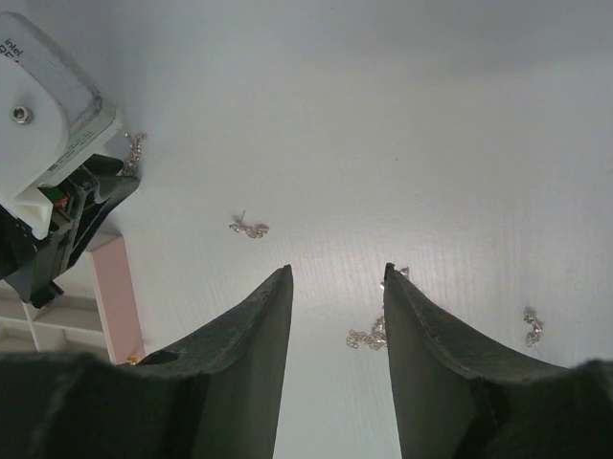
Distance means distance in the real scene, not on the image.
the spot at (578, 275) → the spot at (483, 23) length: 145 millimeters
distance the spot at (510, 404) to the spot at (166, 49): 270 millimeters
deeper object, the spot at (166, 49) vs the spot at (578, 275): the spot at (166, 49)
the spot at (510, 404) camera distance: 43 millimeters
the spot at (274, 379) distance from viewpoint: 105 millimeters
